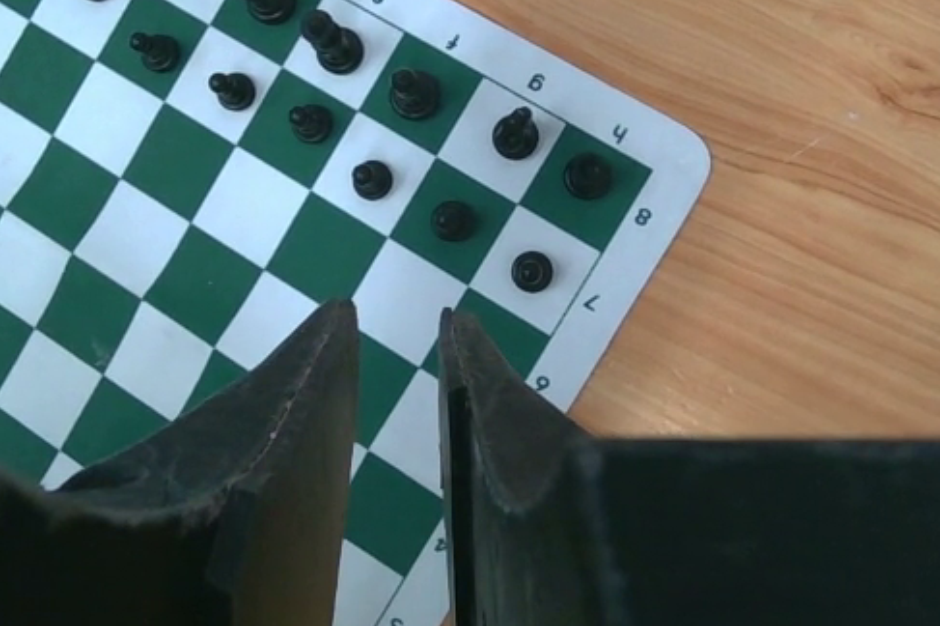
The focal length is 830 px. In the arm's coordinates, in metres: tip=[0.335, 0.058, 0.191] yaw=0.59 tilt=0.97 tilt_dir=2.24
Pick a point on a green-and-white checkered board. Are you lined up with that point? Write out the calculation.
Green-and-white checkered board: at (70, 236)
Where the gripper would land, going straight down: (472, 307)
Offset right in the image: about -0.170 m
Offset up in the image: about 0.031 m
Image right, in the arm's axes = (cos(yaw), sin(yaw)) = (cos(0.59), sin(0.59)) = (0.831, 0.556)
Image up, in the arm's axes = (-sin(yaw), cos(yaw)) = (-0.556, 0.831)
Move = offset right * image right + offset up * image up = -0.170 * (0.831, 0.556) + 0.031 * (-0.556, 0.831) = (-0.159, -0.069) m
New position = tip + move = (0.335, 0.058) + (-0.159, -0.069) = (0.176, -0.011) m
Distance to move = sqrt((-0.159)^2 + (-0.069)^2) = 0.173 m
Lined up (within 0.02 m)? 0.173 >= 0.02, so no
